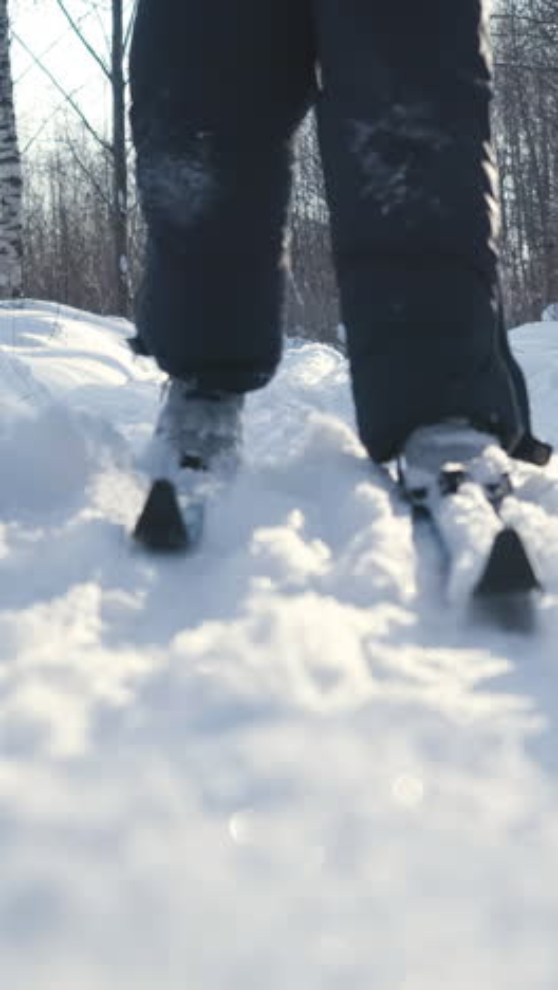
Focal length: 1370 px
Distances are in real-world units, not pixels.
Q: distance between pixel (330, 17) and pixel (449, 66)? 0.14 m.
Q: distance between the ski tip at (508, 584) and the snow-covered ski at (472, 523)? 0.10 m.
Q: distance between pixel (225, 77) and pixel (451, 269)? 0.36 m.
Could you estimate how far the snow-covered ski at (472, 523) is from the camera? 1.34 m.
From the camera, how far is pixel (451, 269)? 1.46 m.
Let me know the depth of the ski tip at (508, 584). 1.27 m.
